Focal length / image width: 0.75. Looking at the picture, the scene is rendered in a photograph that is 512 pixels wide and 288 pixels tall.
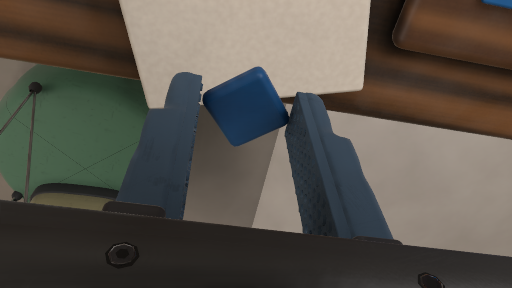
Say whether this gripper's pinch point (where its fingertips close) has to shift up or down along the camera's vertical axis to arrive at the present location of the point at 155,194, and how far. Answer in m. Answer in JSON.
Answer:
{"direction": "down", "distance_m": 0.026}

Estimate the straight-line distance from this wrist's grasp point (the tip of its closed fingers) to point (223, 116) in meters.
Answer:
0.011

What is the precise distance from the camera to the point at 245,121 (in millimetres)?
147

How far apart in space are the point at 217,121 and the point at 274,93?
2.4 centimetres

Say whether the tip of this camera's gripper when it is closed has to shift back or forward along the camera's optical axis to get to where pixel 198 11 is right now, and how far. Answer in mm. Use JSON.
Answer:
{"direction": "forward", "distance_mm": 127}

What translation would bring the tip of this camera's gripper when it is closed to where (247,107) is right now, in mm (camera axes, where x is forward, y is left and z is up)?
(-8, -1, -2)

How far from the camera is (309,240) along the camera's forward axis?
0.223 ft

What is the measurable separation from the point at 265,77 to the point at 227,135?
2.8 centimetres

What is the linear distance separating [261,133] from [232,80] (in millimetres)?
24

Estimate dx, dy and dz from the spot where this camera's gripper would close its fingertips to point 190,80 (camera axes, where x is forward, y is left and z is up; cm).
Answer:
(-1.6, 1.9, 0.7)

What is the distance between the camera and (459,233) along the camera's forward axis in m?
1.611

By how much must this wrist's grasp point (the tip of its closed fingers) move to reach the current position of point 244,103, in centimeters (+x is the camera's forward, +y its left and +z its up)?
(-0.9, 0.0, 0.0)

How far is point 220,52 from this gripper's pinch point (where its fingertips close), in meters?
0.157

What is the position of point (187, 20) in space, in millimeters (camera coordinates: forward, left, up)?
(282, 50, 90)

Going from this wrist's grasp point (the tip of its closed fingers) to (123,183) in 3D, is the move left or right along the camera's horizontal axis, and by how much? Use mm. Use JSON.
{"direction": "left", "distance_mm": 26}

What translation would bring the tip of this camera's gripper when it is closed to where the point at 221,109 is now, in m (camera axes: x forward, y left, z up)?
(-0.008, 0.009, -0.002)

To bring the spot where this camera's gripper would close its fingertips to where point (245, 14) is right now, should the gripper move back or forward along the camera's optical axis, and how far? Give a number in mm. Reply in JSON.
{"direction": "forward", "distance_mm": 130}

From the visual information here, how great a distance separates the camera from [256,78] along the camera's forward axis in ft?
0.450

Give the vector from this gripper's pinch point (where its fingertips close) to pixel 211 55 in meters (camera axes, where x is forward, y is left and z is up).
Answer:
(0.146, 0.030, 0.053)

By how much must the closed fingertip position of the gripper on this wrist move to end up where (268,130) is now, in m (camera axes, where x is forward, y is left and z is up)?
(-0.002, -0.009, -0.010)
